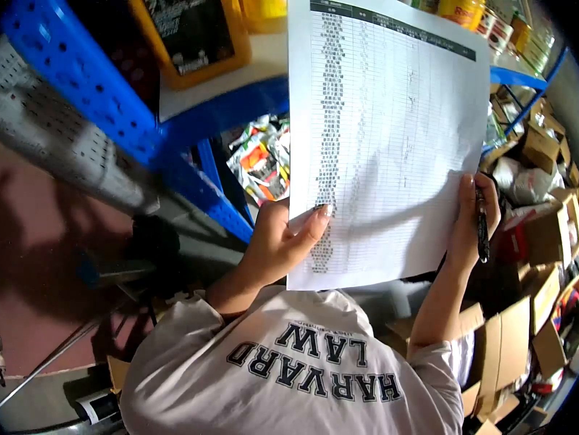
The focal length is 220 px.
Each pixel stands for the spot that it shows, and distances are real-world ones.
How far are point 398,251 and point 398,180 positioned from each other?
79mm

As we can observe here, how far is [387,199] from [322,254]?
83mm

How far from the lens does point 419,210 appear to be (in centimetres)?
20.2

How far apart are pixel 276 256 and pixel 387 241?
113mm

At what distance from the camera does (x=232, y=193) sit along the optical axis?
66.4 centimetres

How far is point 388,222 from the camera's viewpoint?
204 mm

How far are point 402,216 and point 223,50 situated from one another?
25.0cm

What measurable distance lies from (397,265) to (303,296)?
24.8 centimetres

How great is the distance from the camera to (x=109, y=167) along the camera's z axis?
868 millimetres

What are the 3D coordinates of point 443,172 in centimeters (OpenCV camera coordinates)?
(16.0, -4.7, 18.8)

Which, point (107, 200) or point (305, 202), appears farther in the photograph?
point (107, 200)

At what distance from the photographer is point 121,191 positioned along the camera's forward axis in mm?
1033

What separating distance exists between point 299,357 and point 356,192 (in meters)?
0.188

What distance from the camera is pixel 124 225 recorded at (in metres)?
1.044

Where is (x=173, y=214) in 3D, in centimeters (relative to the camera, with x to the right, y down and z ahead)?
(-82.0, -2.4, 143.6)

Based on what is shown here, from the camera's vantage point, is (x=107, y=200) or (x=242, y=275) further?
(x=107, y=200)

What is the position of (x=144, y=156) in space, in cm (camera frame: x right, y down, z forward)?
(-16.9, -7.3, 21.5)

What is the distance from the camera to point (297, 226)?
0.673 feet

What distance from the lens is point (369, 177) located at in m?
0.190

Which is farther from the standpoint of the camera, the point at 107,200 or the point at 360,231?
the point at 107,200

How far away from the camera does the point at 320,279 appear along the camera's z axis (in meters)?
0.226
